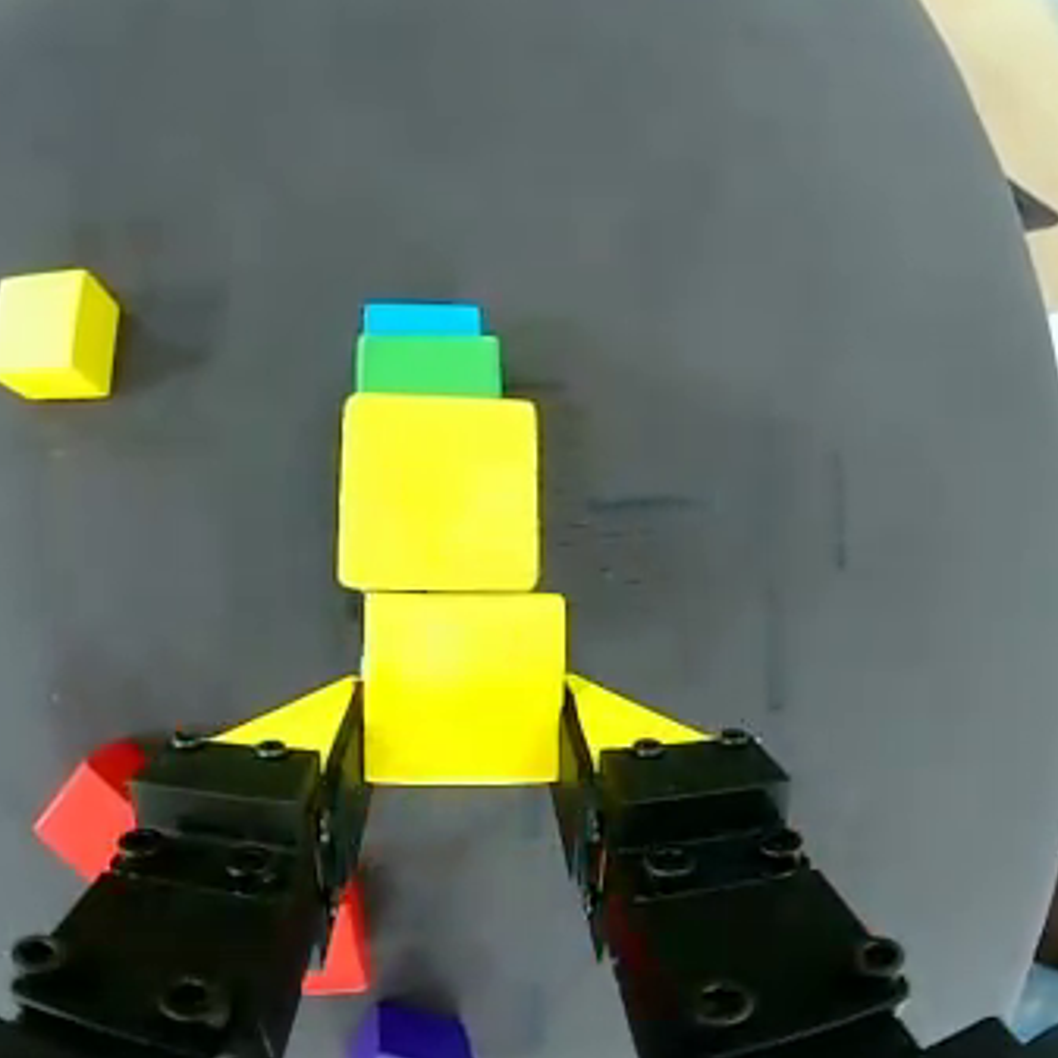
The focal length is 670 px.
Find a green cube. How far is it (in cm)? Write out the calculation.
Location: (428, 365)
Opposite edges: (355, 361), (499, 368)
Size in pixels = √((499 - 355)² + (368 - 361)²) = 144 px
True size ≈ 2.9 cm
Depth = focal length · true size / size in pixels = 670 · 2.9 / 144 = 13.5 cm
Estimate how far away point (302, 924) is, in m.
0.060
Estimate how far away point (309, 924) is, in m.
0.063
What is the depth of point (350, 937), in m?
0.131
